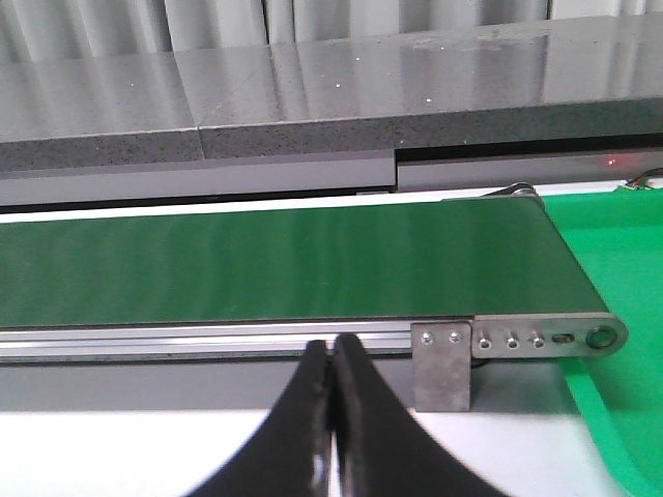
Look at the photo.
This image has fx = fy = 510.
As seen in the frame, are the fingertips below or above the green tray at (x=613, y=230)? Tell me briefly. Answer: The fingertips appear below the green tray at (x=613, y=230) in the frame.
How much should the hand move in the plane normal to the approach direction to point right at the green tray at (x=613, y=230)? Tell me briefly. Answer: Move the gripper 10.1 inches right and 3.4 inches down.
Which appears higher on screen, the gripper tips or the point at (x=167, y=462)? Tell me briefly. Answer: The gripper tips are higher in the photo.
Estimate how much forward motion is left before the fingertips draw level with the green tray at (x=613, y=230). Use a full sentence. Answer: Projected onto the approach axis, the distance from the fingertips to the green tray at (x=613, y=230) comes to 13.2 inches.
